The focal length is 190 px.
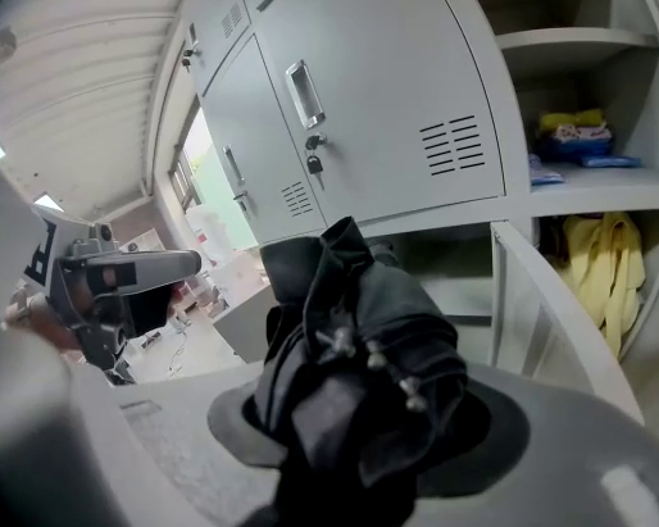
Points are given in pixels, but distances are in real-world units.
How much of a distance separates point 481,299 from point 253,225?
604mm

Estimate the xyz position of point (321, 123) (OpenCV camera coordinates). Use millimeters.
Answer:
(-18, -208, 254)

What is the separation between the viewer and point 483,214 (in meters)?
0.191

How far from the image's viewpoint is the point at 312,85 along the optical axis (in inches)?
8.91

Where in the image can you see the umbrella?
(358, 366)

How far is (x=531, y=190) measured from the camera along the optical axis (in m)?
0.145

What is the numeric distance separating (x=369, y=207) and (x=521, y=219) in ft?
0.685

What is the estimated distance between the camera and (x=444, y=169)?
0.638 ft

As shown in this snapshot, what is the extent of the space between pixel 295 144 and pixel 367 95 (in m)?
0.155

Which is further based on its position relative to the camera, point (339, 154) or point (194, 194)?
point (194, 194)

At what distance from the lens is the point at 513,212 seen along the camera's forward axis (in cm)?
16.6

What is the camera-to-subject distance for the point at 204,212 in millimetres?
1359

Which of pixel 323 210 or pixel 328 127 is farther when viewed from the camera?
pixel 323 210

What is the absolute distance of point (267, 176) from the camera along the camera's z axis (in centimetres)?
39.7

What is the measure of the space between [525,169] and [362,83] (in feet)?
0.735

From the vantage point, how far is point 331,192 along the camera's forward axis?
1.012 ft

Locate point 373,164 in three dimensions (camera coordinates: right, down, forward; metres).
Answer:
(0.058, -0.137, 0.244)

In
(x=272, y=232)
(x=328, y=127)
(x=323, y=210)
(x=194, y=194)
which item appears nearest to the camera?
(x=328, y=127)
